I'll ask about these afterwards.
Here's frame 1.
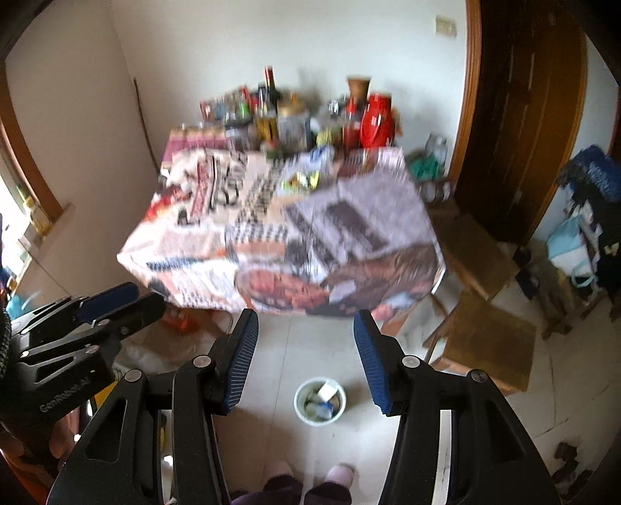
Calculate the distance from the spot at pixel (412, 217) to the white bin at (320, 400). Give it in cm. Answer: 75.2 cm.
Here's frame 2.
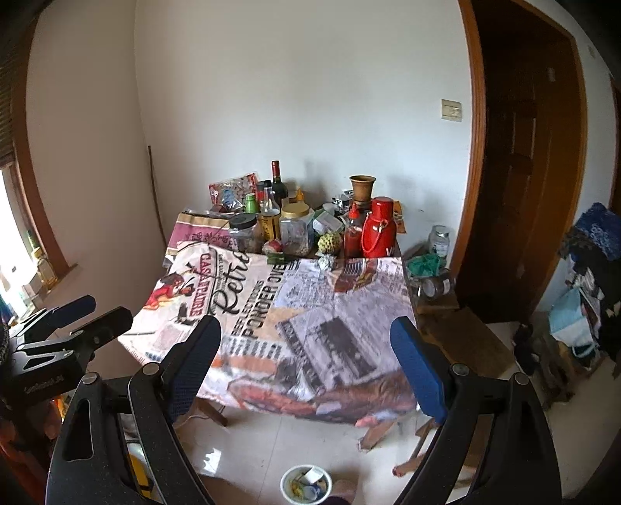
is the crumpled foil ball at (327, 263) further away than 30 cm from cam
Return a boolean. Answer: True
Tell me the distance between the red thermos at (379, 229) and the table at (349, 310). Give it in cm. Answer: 24.1 cm.
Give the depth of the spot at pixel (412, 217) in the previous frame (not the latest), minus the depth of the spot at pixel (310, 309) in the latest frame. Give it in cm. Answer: -10.7 cm.
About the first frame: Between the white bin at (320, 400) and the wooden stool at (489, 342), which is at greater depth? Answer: The white bin.
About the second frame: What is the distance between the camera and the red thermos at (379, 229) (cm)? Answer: 63.5 cm.
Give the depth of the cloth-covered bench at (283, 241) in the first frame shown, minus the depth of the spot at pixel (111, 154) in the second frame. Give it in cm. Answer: -28.0 cm.
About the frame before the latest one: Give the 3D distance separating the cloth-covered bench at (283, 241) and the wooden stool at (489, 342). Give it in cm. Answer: 65.1 cm.
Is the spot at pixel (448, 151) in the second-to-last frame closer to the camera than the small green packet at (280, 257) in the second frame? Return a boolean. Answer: False
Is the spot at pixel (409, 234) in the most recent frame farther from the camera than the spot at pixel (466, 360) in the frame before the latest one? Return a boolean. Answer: True
